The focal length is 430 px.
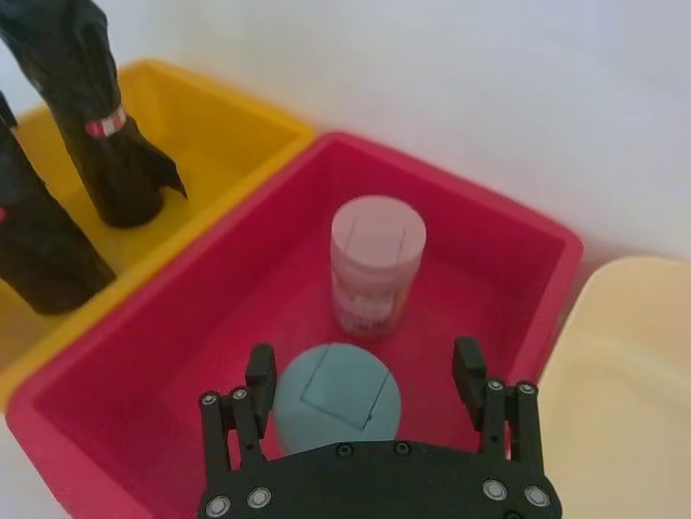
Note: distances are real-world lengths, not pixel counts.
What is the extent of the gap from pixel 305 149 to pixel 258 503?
22.4 cm

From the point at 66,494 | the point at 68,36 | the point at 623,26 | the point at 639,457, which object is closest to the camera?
the point at 66,494

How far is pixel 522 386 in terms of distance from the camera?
145mm

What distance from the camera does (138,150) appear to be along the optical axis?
0.928ft

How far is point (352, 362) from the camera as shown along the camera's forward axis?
151 mm

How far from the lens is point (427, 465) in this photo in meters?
0.10

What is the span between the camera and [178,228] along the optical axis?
1.041ft

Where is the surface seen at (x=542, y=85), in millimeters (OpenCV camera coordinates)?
(99, -89, 215)

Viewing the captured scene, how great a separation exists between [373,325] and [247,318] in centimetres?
8.3

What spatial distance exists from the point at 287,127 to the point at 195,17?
120mm

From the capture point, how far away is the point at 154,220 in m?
0.32

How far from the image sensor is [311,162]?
0.28 metres

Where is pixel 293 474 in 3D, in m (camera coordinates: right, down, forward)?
(-0.013, 0.053, 0.104)

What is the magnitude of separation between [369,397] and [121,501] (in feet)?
0.32

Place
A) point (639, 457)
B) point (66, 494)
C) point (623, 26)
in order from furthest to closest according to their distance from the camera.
point (639, 457)
point (623, 26)
point (66, 494)

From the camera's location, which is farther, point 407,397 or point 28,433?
point 407,397

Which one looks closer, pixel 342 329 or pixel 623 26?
pixel 623 26

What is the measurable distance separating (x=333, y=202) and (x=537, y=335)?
176 mm

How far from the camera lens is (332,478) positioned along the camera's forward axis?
4.02 inches

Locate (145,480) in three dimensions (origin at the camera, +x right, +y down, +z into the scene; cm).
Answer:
(-10.4, 11.3, 21.5)

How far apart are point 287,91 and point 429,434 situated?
25.3 centimetres

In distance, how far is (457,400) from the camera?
248mm

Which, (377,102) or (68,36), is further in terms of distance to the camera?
(377,102)
